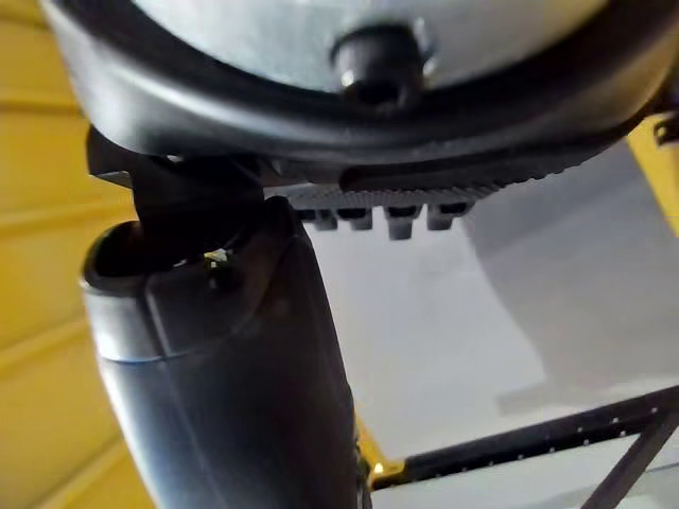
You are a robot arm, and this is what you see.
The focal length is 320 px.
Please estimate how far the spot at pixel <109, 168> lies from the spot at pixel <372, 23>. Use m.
approx 0.056 m
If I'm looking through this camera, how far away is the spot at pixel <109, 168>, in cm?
Its depth is about 6.4 cm.
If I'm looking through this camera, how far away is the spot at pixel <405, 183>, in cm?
It's about 7.2 cm away.
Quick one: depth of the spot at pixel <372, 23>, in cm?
Depth: 4.3 cm.
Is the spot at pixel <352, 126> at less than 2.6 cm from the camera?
no
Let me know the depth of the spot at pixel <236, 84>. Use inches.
Roughly 2.0 in.
